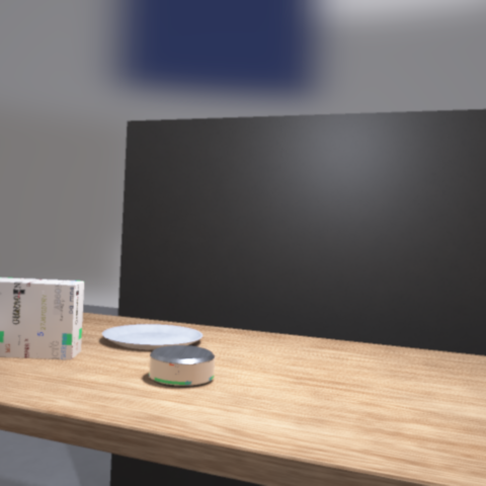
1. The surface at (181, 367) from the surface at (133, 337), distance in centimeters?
29.0
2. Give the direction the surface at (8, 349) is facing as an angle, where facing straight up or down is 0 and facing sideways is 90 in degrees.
90
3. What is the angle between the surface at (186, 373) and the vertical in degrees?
0
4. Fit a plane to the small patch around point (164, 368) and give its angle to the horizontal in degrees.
90
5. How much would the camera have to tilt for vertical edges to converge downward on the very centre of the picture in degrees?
90
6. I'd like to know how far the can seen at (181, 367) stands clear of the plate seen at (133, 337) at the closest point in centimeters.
9.6
